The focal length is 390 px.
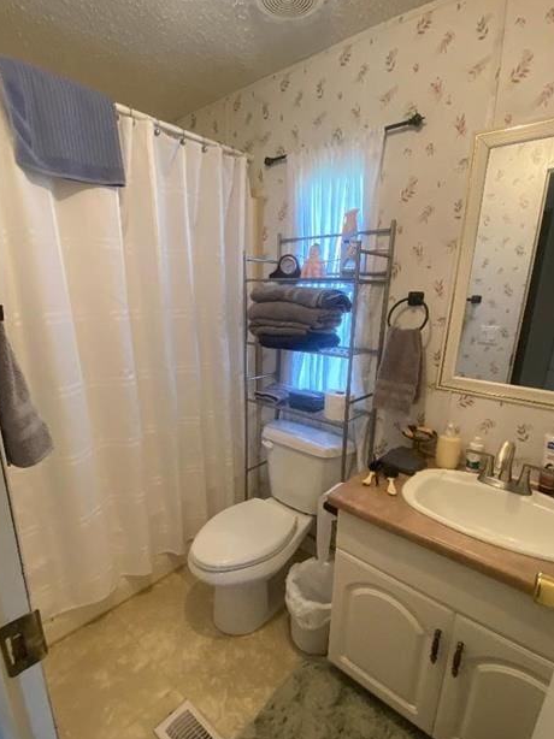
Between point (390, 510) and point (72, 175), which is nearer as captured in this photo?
point (390, 510)

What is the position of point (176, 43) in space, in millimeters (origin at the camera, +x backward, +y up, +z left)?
(-1557, 1208, 378)

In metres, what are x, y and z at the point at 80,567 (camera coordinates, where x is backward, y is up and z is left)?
(-1.48, -0.80, 0.79)

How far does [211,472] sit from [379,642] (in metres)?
1.09

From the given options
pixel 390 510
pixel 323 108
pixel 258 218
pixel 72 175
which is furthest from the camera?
pixel 258 218

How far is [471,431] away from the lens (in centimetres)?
141

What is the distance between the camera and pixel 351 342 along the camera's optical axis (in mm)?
1496

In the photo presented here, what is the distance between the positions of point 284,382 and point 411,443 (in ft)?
2.35

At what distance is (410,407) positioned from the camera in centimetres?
148

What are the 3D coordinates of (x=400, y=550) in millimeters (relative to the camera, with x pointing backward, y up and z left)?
(-1078, -524, -353)

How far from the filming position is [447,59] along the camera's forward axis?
137cm

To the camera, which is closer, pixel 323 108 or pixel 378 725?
pixel 378 725

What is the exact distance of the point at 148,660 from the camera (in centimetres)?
144

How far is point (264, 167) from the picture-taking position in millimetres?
1929

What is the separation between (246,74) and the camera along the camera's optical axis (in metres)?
1.79

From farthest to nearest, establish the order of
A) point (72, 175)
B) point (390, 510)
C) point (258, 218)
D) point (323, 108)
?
point (258, 218)
point (323, 108)
point (72, 175)
point (390, 510)

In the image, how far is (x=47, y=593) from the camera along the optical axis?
142 cm

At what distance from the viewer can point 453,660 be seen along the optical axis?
1.01 m

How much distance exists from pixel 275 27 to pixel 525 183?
103cm

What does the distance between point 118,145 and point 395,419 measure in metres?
1.45

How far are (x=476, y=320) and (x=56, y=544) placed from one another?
5.75 feet

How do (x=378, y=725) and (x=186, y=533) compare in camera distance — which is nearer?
(x=378, y=725)

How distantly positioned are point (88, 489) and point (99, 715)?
2.52 feet
